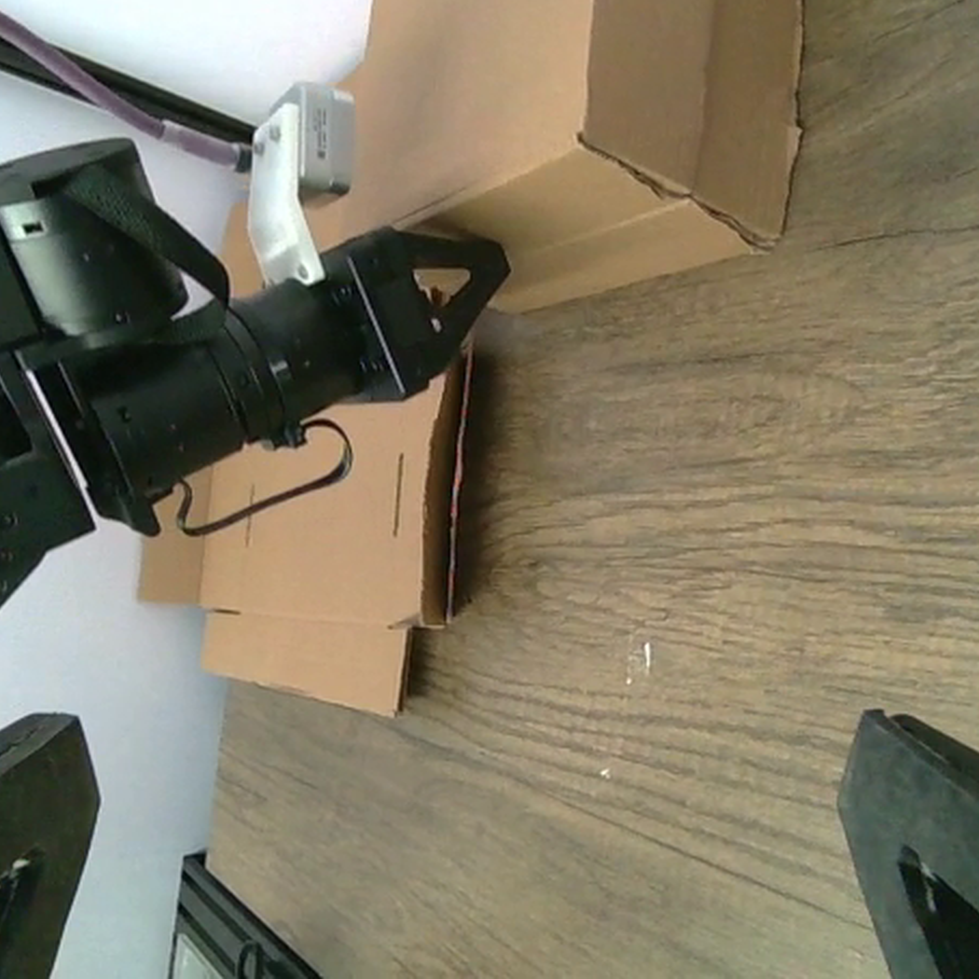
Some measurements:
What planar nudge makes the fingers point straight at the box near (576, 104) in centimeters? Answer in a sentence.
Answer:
That's 4.0 cm to the right and 6.0 cm up.
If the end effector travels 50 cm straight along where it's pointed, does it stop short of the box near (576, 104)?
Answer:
no
